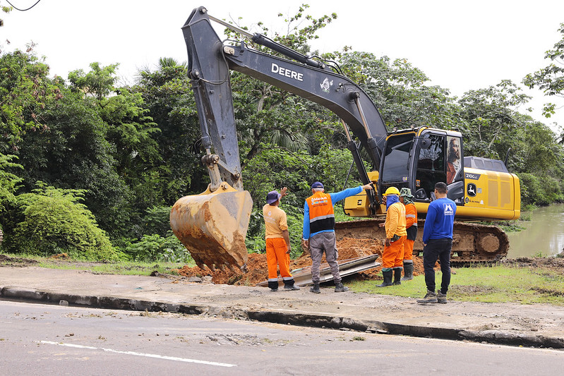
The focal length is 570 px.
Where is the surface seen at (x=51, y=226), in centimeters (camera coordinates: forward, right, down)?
(1881, -760, 128)

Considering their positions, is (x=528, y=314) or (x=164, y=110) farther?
(x=164, y=110)

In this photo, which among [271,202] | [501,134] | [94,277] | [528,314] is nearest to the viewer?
[528,314]

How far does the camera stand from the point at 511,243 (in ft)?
95.6

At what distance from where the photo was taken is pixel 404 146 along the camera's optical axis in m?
14.7

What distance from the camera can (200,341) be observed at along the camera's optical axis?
6051 mm

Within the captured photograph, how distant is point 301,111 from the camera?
22266 mm

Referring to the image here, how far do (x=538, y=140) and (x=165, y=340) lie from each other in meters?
56.5

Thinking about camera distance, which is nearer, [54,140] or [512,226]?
[54,140]

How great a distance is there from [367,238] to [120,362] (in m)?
10.6

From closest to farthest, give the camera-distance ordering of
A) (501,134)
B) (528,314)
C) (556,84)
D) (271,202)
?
(528,314) → (271,202) → (556,84) → (501,134)

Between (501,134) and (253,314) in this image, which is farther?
(501,134)

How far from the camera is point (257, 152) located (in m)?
23.6

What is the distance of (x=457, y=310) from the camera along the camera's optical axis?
25.7 feet

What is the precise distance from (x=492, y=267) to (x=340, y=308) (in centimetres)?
779

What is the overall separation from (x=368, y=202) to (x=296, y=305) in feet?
24.7

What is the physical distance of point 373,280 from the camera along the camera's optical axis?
38.4 ft

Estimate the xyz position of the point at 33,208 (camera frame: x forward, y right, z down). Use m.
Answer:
(19.00, -8.26, 0.68)

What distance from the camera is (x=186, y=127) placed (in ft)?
89.2

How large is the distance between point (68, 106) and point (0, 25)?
20.4 feet

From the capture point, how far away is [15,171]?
2122 cm

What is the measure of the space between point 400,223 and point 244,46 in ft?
15.8

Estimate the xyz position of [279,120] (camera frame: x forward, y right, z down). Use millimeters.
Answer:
(21766, -81, -2555)
